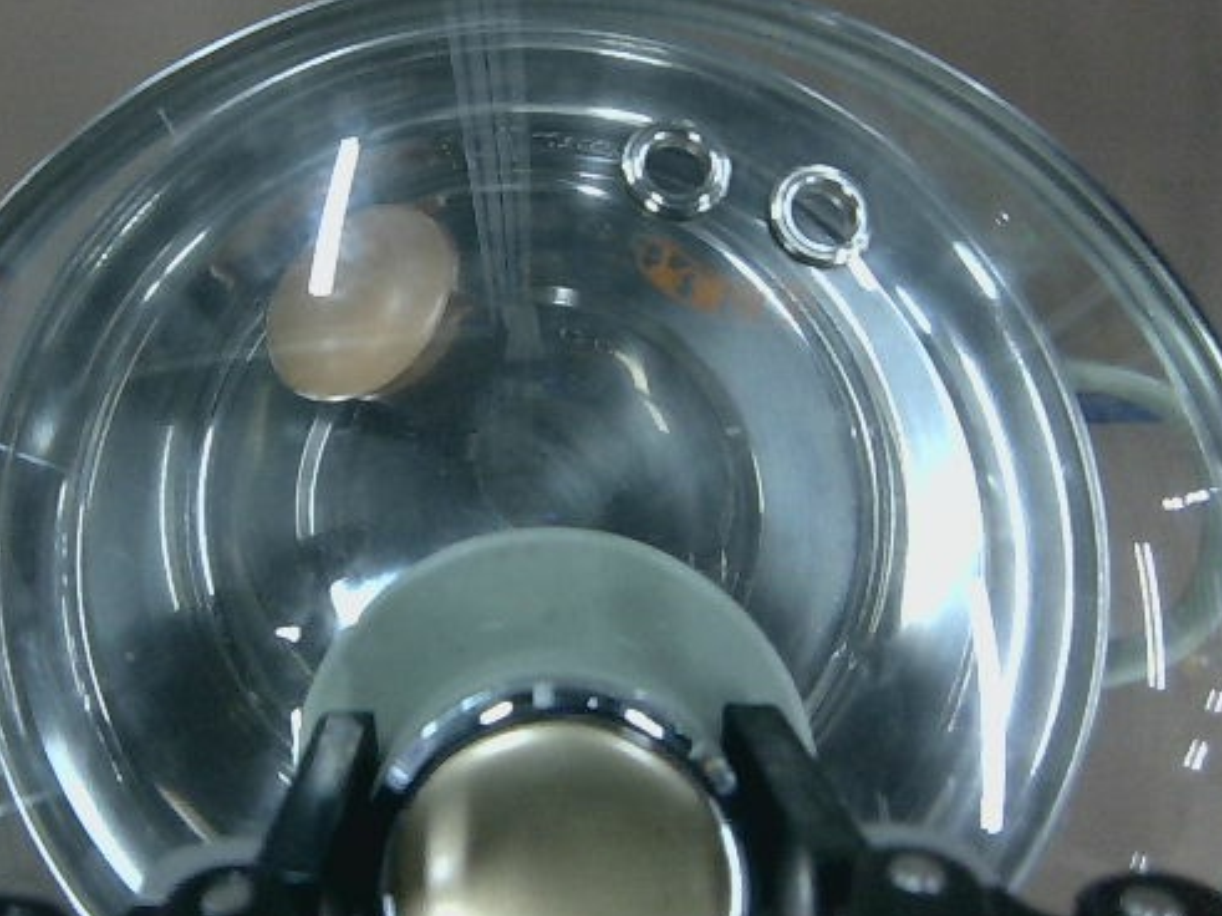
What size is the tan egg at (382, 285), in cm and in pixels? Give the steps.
True size: about 5.7 cm
Edge pixels: (286, 383), (442, 226)
Apparent size = sqrt((442 - 286)^2 + (383 - 226)^2) = 221 px
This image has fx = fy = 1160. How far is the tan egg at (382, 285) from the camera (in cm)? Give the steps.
Distance = focal length * true size / apparent size = 1160 * 5.7 / 221 = 29.9 cm
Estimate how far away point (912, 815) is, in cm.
25.2
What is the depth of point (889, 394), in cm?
26.0
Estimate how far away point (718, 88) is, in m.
0.227
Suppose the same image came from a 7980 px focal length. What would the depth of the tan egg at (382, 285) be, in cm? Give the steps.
Distance = focal length * true size / apparent size = 7980 * 5.7 / 221 = 205.8 cm
